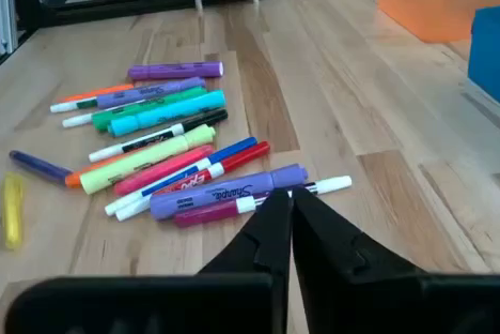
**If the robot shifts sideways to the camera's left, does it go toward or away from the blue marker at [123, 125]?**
toward

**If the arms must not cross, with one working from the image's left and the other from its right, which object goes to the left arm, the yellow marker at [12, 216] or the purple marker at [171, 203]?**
the yellow marker

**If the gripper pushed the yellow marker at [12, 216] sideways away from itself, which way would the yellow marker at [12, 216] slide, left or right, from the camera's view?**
left

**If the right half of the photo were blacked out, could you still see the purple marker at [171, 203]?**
yes

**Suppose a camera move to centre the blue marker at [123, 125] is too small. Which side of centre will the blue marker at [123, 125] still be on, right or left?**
left

